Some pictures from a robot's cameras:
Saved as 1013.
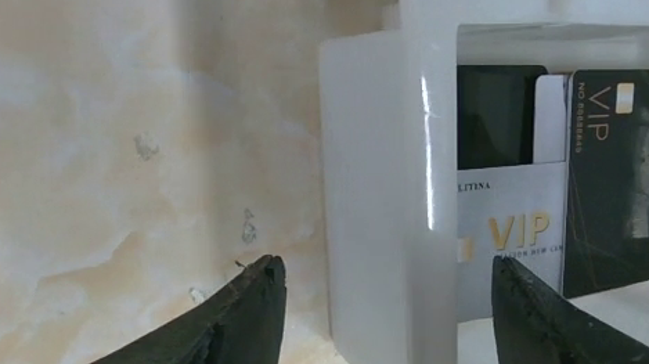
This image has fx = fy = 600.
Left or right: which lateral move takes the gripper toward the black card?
right
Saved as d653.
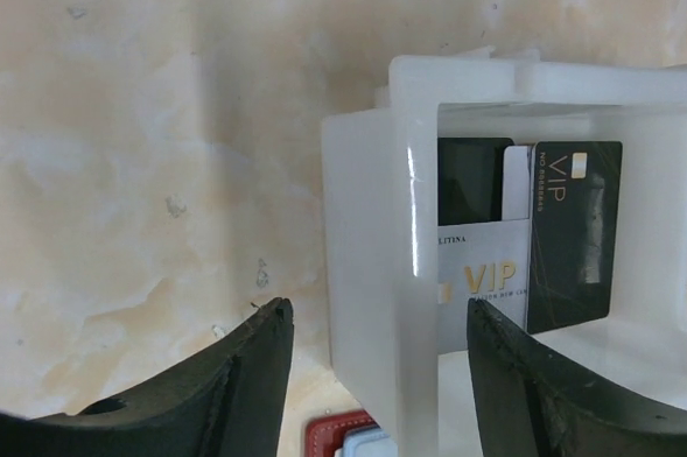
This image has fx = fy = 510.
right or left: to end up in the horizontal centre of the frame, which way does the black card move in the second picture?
left
